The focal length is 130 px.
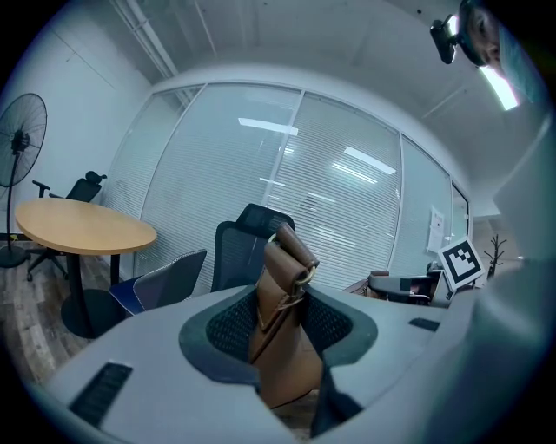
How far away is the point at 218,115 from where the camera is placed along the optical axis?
901 millimetres

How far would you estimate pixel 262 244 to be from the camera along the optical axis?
750 millimetres

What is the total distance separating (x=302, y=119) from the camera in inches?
36.23

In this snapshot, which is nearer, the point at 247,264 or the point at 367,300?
the point at 367,300

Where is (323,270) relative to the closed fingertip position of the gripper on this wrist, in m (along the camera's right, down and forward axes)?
(0.306, 0.282, 0.738)

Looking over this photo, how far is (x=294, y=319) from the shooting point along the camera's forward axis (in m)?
0.08

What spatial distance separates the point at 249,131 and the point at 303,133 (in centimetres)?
42.4

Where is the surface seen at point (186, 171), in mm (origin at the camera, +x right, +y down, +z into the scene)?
(-716, -396, 866)

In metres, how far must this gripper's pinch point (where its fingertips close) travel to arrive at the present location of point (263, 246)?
0.65

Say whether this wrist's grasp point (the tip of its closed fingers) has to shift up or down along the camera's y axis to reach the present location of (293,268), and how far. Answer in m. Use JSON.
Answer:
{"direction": "up", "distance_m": 0.025}

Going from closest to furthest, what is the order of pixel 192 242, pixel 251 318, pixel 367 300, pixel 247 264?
pixel 367 300 → pixel 251 318 → pixel 247 264 → pixel 192 242

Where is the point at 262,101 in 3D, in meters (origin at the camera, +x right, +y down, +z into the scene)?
(-0.136, -1.073, 0.924)

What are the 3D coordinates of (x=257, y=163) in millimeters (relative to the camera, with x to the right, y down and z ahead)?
(-147, -420, 889)

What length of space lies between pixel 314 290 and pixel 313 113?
1335 millimetres

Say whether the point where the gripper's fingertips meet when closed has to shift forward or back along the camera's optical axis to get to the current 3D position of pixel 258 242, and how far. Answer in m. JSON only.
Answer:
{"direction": "forward", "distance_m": 0.634}

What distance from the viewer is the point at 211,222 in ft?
2.81

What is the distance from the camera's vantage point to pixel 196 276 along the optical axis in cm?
69.1

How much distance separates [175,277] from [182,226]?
50.6 cm

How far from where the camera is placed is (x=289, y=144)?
90.1 centimetres

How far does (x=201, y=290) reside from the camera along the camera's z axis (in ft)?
2.70

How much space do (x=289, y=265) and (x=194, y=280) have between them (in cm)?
85.8

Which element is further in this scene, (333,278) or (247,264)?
(333,278)

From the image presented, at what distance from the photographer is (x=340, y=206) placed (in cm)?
87.8

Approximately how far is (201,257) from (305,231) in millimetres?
651

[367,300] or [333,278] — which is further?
[333,278]

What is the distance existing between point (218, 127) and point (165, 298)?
1.23 metres

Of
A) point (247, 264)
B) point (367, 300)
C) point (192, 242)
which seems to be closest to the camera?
point (367, 300)
